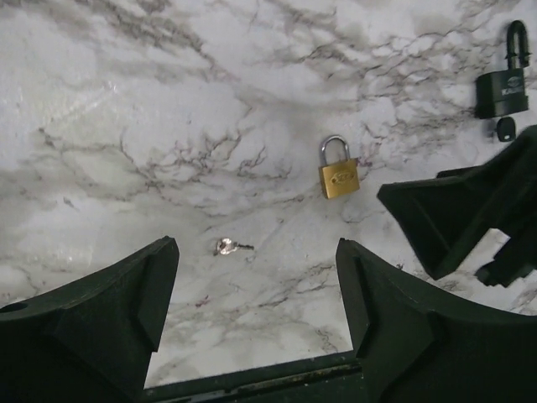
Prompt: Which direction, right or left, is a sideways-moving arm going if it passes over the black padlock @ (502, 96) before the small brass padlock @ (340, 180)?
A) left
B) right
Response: A

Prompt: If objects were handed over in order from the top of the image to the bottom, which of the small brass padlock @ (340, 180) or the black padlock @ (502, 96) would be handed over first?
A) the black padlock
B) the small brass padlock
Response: A

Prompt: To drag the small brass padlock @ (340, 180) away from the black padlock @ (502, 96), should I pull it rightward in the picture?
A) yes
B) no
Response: B

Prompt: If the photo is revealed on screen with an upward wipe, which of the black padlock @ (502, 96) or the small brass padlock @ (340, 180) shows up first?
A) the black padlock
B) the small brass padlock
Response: B

